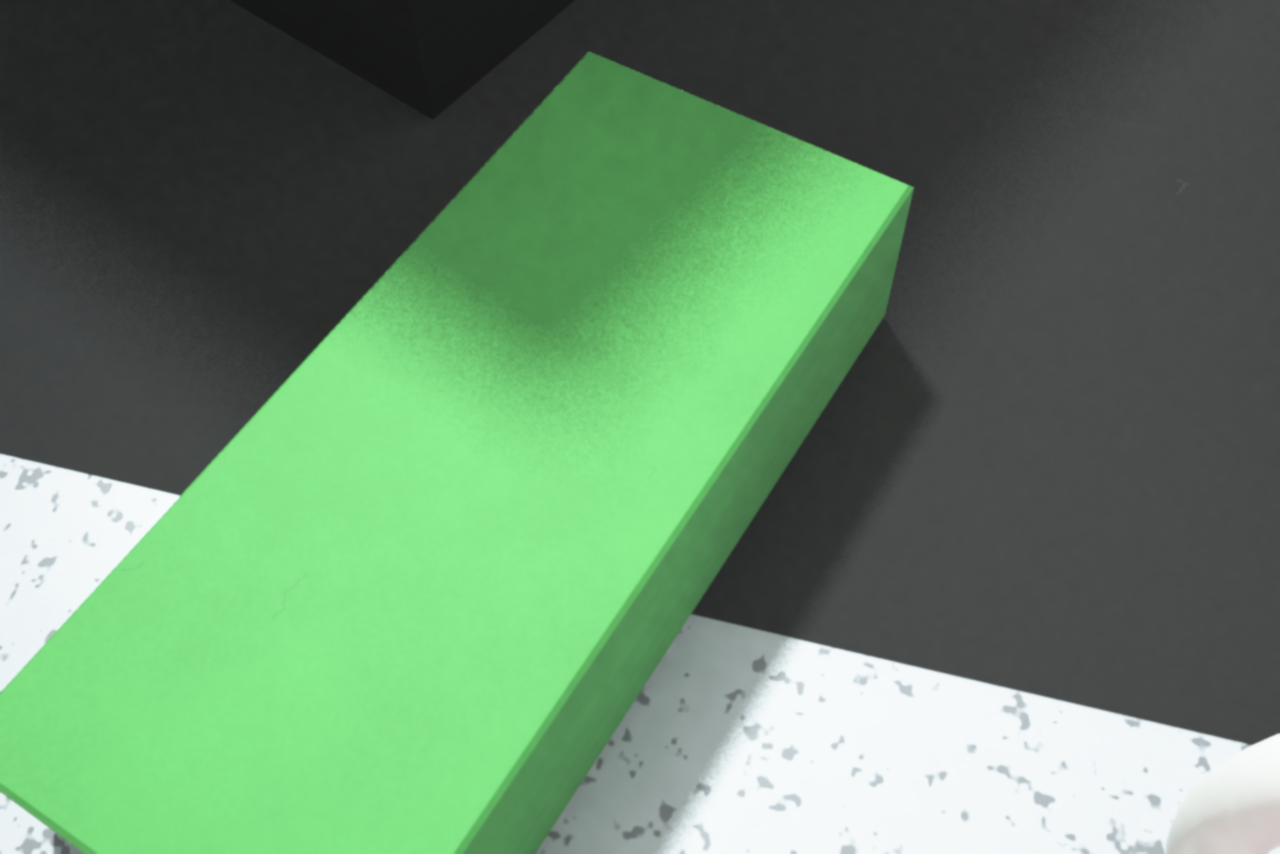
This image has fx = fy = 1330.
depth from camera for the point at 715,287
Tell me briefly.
It's about 8.5 inches away.

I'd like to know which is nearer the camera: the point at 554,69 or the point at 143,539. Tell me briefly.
It's the point at 143,539.

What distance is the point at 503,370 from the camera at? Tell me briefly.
8.1 inches.

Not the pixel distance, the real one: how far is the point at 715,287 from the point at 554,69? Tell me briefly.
4.1 inches or so.

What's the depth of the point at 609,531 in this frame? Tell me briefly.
That's 7.5 inches.

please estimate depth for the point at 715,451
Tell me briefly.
7.8 inches or so.

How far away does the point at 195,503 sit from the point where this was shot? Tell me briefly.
Depth: 7.7 inches.

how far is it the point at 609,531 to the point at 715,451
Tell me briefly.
Somewhere around 0.8 inches.

